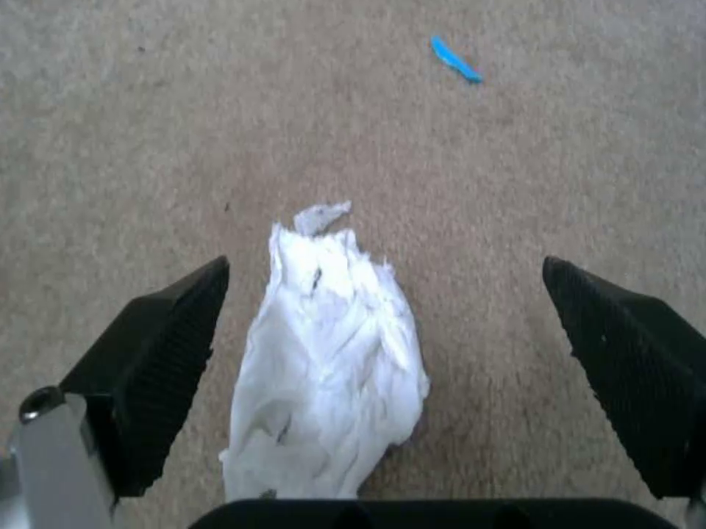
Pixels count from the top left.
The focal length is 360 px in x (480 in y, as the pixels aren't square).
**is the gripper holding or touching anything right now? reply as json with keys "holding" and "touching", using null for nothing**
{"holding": null, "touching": null}

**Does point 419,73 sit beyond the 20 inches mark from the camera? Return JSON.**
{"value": false}

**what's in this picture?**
a crumpled white tissue or cloth lies on a beige carpet between the open black fingers of a gripper, with a small blue object farther away.

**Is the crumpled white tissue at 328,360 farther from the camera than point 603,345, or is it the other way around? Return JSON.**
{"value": "crumpled white tissue at 328,360"}

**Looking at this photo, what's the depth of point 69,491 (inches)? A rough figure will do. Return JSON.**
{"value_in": 2}

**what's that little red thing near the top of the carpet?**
it's actually blue, a small thin piece that looks like plastic.

